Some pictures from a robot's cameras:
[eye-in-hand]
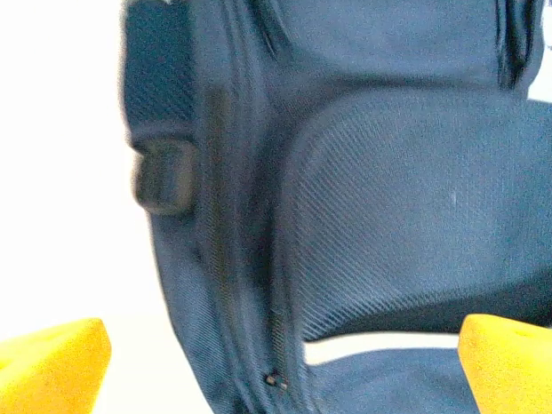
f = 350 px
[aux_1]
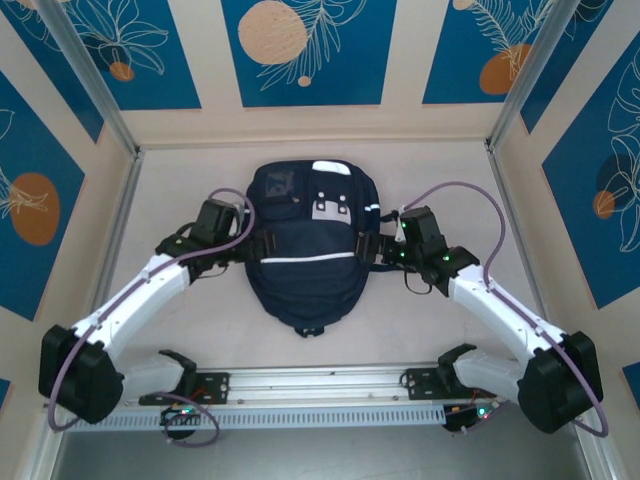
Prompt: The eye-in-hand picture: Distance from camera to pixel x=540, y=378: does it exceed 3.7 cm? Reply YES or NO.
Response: YES

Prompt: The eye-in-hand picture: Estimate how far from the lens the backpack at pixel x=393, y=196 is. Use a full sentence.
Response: The backpack at pixel x=393, y=196 has a depth from the camera of 16.9 cm.

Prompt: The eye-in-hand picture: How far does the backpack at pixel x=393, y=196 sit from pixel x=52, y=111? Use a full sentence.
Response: The backpack at pixel x=393, y=196 lies at a distance from pixel x=52, y=111 of about 20.2 cm.

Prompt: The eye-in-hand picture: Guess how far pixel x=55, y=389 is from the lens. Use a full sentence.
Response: Along the camera's viewing axis, pixel x=55, y=389 is 7.5 cm out.

